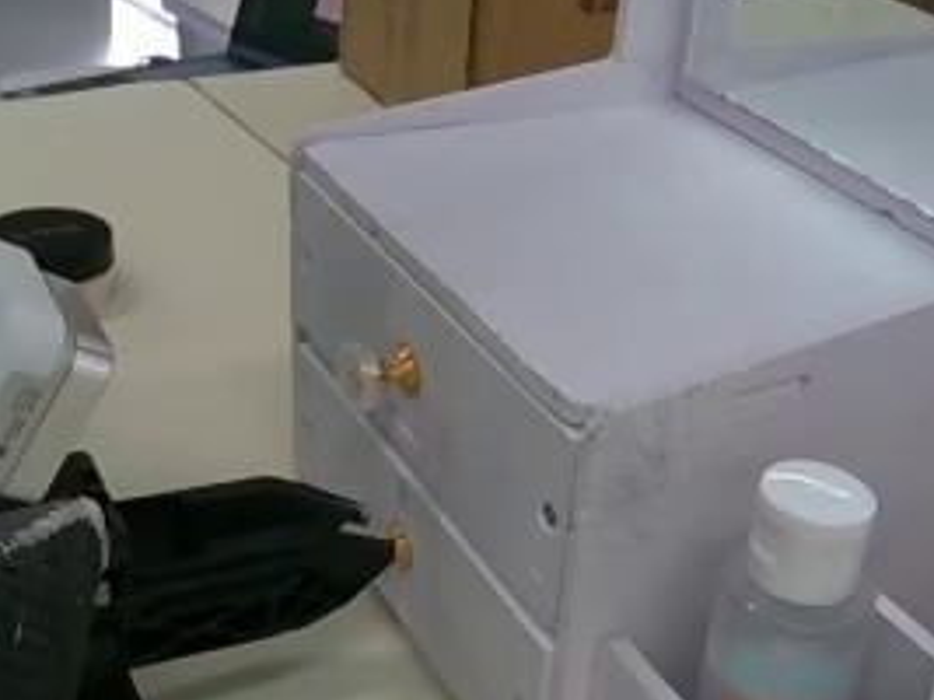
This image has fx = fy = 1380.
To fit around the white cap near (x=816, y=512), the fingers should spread 2.1 centimetres.
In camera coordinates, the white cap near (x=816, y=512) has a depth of 25.6 centimetres.
